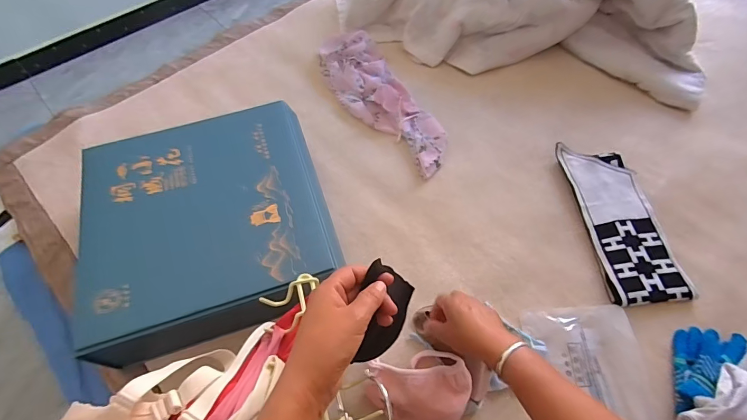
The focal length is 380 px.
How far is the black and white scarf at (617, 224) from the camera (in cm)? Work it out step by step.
Opposite edges: (558, 142), (693, 298)
Real span ≈ 35.3 cm
Span in pixels = √((693 - 558)² + (298 - 142)²) = 206 px
Distance from the camera = focal length × real span / span in pixels = 380 × 35.3 / 206 = 65.1 cm
